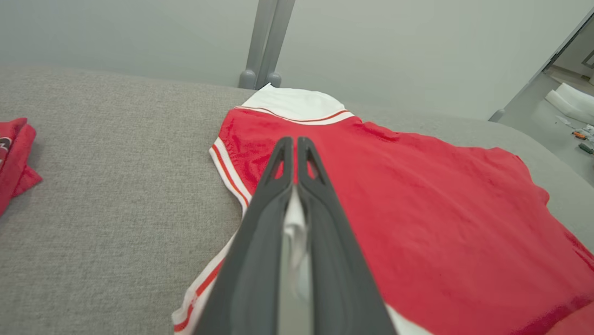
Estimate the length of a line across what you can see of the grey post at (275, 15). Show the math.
Physical span: about 7.8 cm
Edges: (256, 11), (289, 19)
Apparent span = sqrt((289 - 256)^2 + (19 - 11)^2) = 34 px
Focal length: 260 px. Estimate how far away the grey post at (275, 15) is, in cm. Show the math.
Depth = focal length * physical span / apparent span = 260 * 7.8 / 34 = 59.6 cm
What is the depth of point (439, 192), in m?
0.28
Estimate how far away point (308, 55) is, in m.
0.68
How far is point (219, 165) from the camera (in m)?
0.23
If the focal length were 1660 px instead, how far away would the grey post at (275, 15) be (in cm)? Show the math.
Depth = focal length * physical span / apparent span = 1660 * 7.8 / 34 = 380.8 cm
